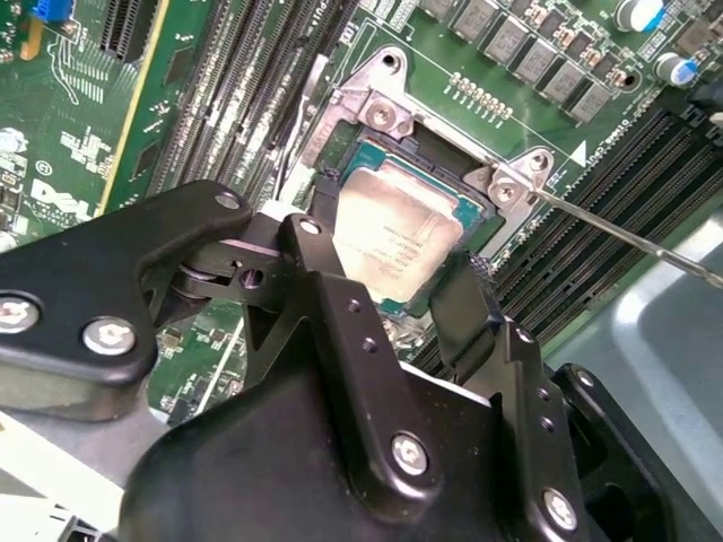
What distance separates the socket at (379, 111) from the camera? Approx. 13.0 cm.
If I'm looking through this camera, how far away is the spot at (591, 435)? Approx. 10.2 cm.
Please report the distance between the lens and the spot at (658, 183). Approx. 14.2 cm.
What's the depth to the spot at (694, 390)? Approx. 13.4 cm.
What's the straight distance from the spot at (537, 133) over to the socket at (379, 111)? Approx. 4.9 cm.
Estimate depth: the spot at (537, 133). Approx. 13.7 cm.
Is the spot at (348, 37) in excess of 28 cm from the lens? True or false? False.
